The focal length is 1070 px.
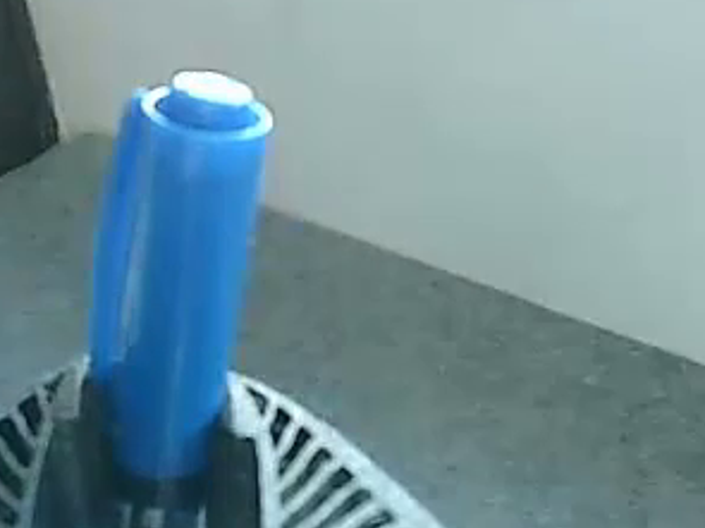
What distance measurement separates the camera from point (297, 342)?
57.9cm

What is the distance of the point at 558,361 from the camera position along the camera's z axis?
551 mm

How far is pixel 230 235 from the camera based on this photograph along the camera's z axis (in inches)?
4.14

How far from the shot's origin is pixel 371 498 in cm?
10.6

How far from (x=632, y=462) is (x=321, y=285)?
19.7 centimetres

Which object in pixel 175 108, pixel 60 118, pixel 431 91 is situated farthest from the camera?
pixel 60 118

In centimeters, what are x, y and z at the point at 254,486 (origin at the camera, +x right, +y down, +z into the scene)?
(-1.0, 2.3, 11.2)

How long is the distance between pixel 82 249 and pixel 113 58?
144 mm

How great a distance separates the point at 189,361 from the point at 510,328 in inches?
18.65

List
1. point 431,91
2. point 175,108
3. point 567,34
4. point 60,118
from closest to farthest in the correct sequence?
point 175,108 → point 567,34 → point 431,91 → point 60,118

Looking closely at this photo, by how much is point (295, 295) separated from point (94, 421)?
496 mm

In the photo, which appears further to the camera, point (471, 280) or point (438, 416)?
point (471, 280)

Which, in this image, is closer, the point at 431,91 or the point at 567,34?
the point at 567,34

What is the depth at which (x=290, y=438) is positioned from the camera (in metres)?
0.114

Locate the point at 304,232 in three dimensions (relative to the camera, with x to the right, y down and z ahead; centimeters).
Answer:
(-2.9, -1.9, 66.1)

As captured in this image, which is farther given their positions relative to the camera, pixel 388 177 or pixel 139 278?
pixel 388 177

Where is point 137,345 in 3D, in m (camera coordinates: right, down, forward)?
(-0.022, 0.009, 0.111)

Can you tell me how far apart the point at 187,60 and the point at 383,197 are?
16.1 centimetres

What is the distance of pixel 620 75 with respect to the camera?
49.0 centimetres

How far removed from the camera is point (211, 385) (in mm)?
115

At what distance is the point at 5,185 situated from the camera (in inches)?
29.33

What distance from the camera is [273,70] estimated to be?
62.7 cm
